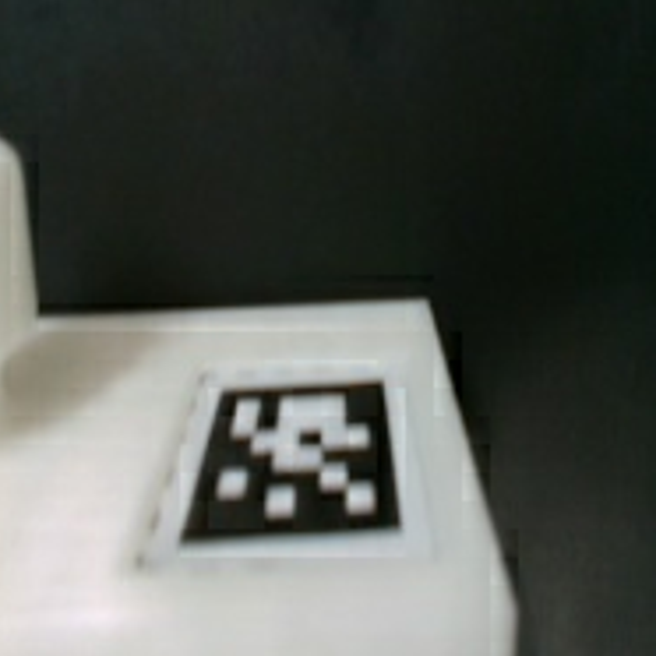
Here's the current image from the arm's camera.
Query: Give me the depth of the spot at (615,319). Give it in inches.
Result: 3.9 inches
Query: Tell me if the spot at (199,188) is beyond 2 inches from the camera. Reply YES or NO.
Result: YES
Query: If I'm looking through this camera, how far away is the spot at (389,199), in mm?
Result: 97 millimetres
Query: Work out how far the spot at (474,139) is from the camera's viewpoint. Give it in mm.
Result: 95 millimetres
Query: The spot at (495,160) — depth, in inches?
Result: 3.7 inches
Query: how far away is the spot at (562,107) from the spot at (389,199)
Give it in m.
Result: 0.031 metres
